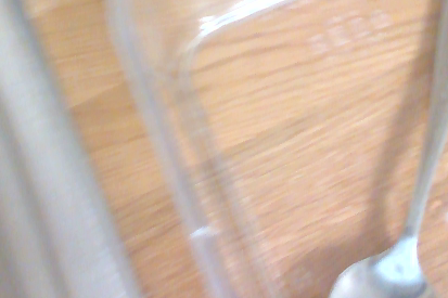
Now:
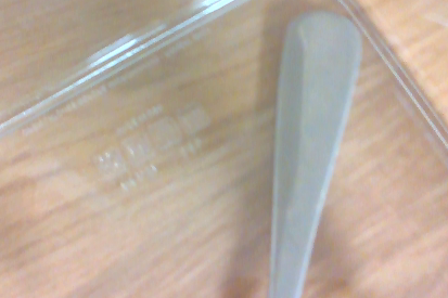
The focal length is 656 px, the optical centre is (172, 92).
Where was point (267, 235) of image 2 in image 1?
[425, 100]
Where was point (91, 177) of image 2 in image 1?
[304, 51]
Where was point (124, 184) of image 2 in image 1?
[326, 58]
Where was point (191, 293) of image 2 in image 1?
[368, 129]
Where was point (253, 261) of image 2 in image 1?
[413, 115]
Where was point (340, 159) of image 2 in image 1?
out of view
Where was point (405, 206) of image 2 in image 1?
out of view
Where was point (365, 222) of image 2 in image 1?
out of view
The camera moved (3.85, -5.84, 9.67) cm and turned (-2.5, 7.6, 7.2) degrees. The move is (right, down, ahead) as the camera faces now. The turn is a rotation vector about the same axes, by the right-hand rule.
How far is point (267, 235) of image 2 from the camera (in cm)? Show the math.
Same point in image 1: (425, 100)
Lens distortion: small
Without the rotation = (425, 100) rotated by (2.5, -7.6, -7.2) degrees = (327, 46)
Parallax in y = 46 - 235 = -189 px
Pixels from centre = 46 - 92 = -46 px
Depth = (focal length * move down - pixels from centre * move ahead) / parallax = (656 * (-5.84) - (-46) * 9.67) / (-189) = (-3831.04 - (-444.82)) / (-189) = -3386.22 / (-189) = 17.9 cm
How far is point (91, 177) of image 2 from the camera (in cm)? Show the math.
Same point in image 1: (304, 51)
Lens distortion: small
Without the rotation = (304, 51) rotated by (2.5, -7.6, -7.2) degrees = (208, 13)
Parallax in y = 13 - 177 = -164 px
Pixels from centre = 13 - 92 = -79 px
Depth = (focal length * move down - pixels from centre * move ahead) / parallax = (656 * (-5.84) - (-79) * 9.67) / (-164) = (-3831.04 - (-763.93)) / (-164) = -3067.11 / (-164) = 18.7 cm
